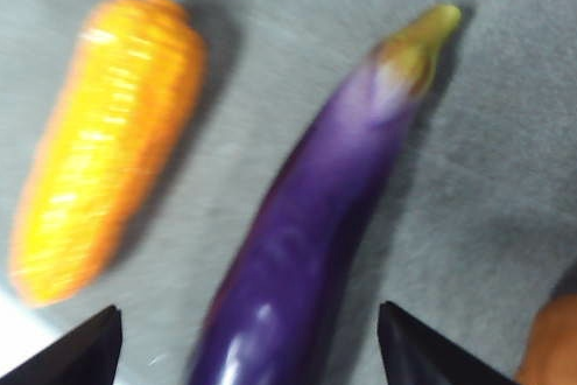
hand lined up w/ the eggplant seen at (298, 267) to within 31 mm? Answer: yes
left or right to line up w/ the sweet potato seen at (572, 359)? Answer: right
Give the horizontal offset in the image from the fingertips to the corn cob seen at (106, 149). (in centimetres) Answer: Looks like 5.6 cm to the left.
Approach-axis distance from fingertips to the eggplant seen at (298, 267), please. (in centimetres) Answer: 4.6 cm along the approach axis.
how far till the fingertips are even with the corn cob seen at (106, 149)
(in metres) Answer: 0.092 m along the approach axis.
